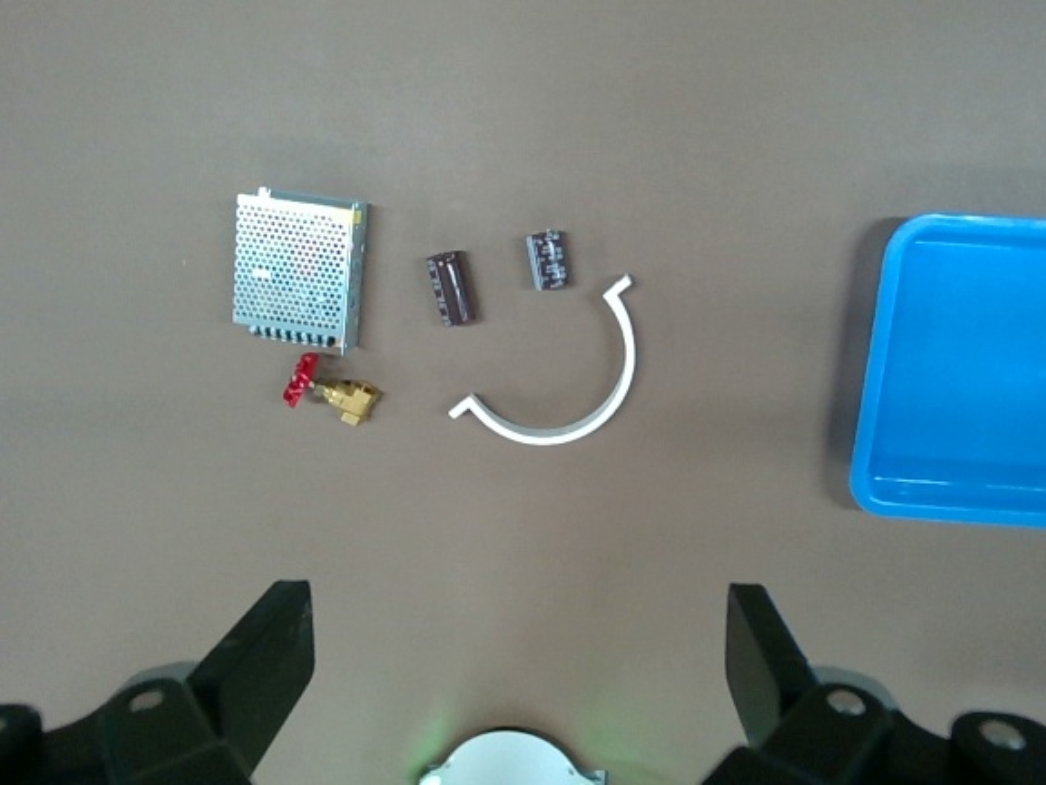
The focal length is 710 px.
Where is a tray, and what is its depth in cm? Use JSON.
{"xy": [999, 404], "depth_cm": 62.4}
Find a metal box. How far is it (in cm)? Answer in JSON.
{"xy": [296, 240], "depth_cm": 58.8}
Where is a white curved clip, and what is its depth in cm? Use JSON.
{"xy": [514, 431], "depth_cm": 63.1}
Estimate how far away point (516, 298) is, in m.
0.63
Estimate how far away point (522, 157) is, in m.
0.60
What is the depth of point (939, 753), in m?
0.10
